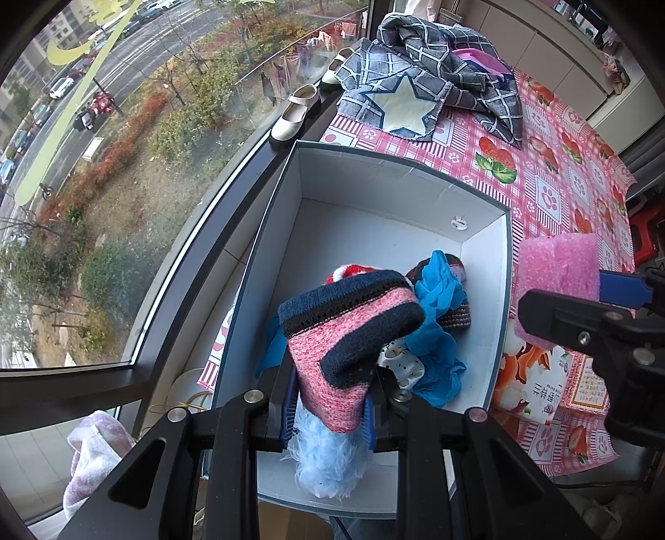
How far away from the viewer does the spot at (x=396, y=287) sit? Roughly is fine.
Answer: about 10 cm
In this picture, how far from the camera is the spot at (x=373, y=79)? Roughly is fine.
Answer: about 29 cm
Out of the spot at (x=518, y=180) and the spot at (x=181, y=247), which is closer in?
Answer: the spot at (x=518, y=180)
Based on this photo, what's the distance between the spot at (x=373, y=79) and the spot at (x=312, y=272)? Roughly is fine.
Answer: about 31 cm
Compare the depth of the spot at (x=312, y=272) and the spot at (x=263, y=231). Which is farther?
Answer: the spot at (x=312, y=272)
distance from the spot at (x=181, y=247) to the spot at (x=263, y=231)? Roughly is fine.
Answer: about 62 cm
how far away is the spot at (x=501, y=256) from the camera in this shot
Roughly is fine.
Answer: about 19 cm
